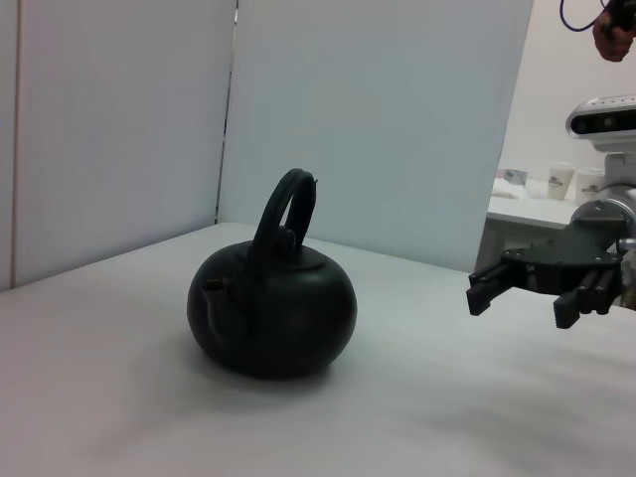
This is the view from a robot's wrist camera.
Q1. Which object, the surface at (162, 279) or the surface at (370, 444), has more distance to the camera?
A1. surface at (162, 279)

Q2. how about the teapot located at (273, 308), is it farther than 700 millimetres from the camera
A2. No.

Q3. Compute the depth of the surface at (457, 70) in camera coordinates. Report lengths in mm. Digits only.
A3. 797

